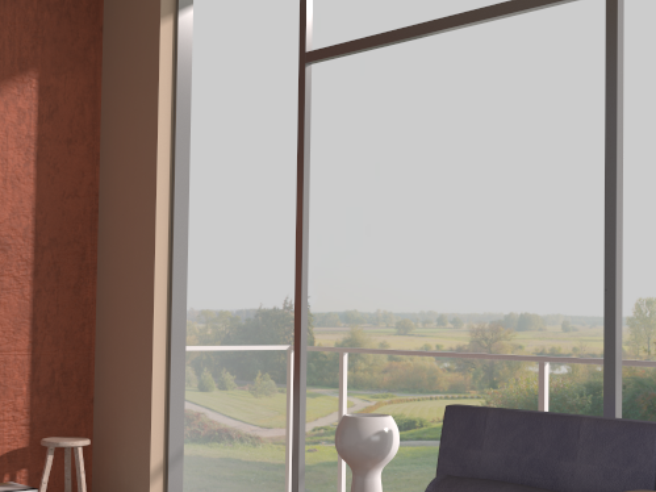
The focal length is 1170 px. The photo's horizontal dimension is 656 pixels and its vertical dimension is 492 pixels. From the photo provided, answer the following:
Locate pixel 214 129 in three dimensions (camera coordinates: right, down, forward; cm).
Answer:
(-220, -227, 2295)

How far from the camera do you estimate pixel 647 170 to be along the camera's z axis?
23.0m

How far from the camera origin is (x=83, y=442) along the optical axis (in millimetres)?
5819

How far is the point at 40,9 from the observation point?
6144 mm

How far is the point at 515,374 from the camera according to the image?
22.7m

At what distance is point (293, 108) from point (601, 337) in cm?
755

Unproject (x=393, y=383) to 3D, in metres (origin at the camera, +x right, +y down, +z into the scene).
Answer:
(1.29, 2.68, 22.68)

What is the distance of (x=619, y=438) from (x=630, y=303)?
796 inches

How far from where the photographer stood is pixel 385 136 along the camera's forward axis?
2298cm

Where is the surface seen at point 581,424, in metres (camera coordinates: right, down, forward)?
(0.75, 0.53, 3.40)

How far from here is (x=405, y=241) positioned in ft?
75.0

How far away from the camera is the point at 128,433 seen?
235 inches

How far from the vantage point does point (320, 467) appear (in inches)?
888

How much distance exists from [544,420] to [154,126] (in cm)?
307

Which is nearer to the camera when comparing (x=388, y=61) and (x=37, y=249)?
(x=37, y=249)

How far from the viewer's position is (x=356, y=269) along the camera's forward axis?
22816 mm

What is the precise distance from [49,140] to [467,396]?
17406mm

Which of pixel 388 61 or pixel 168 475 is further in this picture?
pixel 388 61

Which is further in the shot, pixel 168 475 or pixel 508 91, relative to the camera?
pixel 508 91

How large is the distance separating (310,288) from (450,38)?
18.6 feet

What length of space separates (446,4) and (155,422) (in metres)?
18.5
